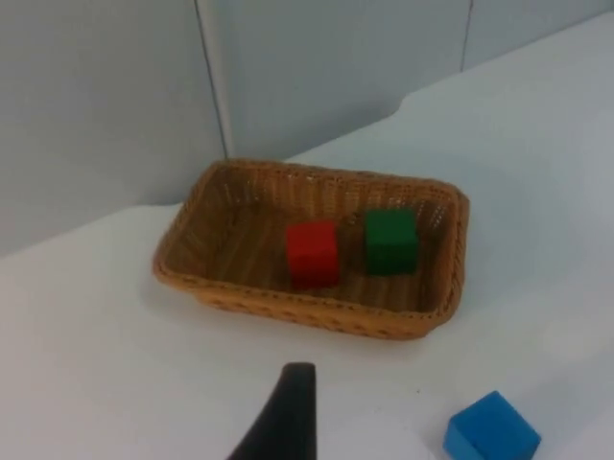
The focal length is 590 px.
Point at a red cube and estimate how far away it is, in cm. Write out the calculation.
Location: (312, 254)
Edge pixels: (308, 222), (316, 288)
Span in pixels = √((316 − 308)² + (288 − 222)²) = 66 px
Physical span ≈ 6.7 cm
Depth = focal length × physical span ÷ span in pixels = 590 × 6.7 ÷ 66 = 59.9 cm
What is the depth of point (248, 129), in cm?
74.4
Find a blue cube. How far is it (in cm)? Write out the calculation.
Location: (489, 430)
Edge pixels: (448, 425), (530, 425)
Span in pixels = 530 − 448 = 82 px
Physical span ≈ 6.1 cm
Depth = focal length × physical span ÷ span in pixels = 590 × 6.1 ÷ 82 = 43.9 cm
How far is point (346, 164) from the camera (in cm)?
76.1
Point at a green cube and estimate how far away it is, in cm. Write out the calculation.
Location: (390, 237)
Edge pixels: (391, 209), (391, 274)
Span in pixels = 274 − 209 = 65 px
Physical span ≈ 6.7 cm
Depth = focal length × physical span ÷ span in pixels = 590 × 6.7 ÷ 65 = 60.8 cm
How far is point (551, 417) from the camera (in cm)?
51.0
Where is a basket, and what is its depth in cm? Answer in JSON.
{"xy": [221, 251], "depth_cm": 64.5}
